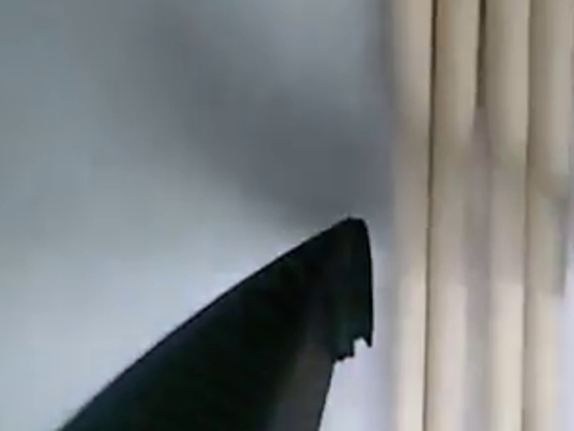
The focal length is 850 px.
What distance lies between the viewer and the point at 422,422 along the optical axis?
0.150m

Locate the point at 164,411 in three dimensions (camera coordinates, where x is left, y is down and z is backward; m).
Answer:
(0.013, 0.021, -0.099)

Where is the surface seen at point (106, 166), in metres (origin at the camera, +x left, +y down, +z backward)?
(0.028, -0.008, -0.141)

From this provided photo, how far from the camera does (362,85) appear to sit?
0.132m

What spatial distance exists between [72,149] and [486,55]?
6.7cm

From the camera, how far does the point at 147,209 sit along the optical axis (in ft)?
0.471

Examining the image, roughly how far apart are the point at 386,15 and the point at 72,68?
49 mm

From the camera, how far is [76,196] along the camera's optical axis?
144mm

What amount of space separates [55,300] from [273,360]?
0.060 meters

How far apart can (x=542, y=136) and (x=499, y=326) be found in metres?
0.033

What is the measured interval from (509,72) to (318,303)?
0.150 feet

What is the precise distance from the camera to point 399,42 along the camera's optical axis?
126mm

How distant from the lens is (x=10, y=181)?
0.144 meters

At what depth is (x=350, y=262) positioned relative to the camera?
0.122m

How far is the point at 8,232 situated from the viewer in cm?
14.7

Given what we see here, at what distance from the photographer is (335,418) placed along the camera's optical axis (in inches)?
6.06

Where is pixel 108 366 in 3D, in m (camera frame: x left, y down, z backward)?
(0.030, 0.026, -0.156)

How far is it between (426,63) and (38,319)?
7.9cm
